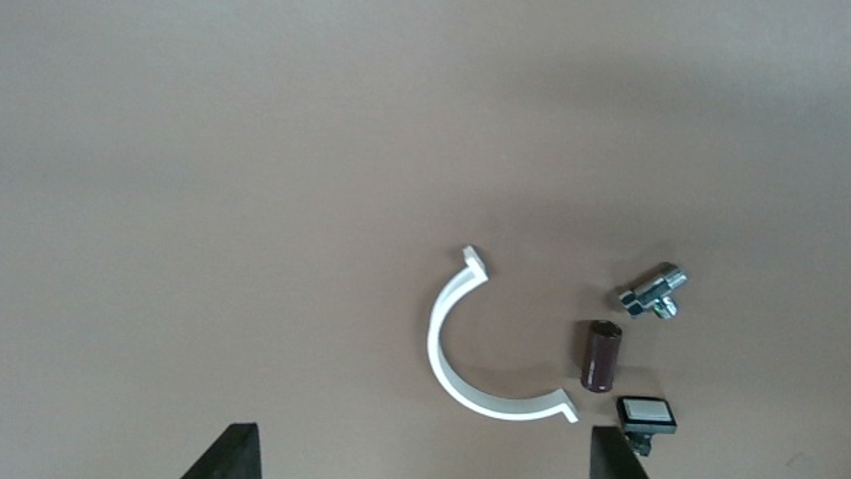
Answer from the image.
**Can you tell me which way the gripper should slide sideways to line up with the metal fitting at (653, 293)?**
Right.

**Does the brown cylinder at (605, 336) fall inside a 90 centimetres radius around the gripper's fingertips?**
Yes.

